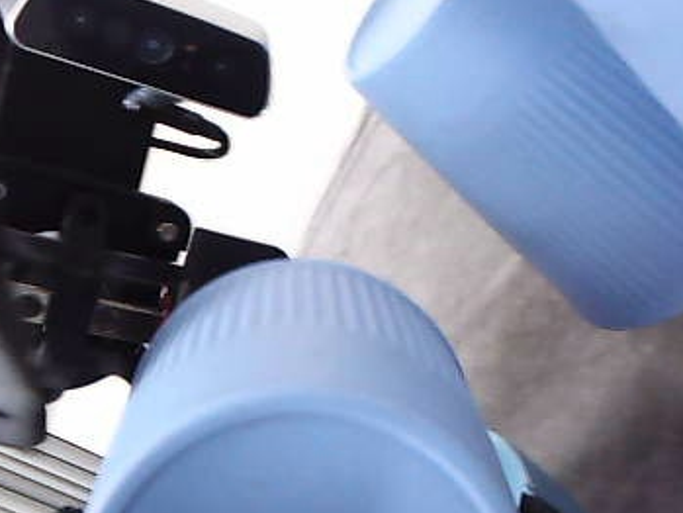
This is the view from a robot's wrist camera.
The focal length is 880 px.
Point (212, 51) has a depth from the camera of 25 centimetres.
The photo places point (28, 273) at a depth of 24 centimetres.
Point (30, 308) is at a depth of 24 centimetres.
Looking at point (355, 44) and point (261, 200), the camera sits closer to point (355, 44).
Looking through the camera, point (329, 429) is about 10 centimetres away.
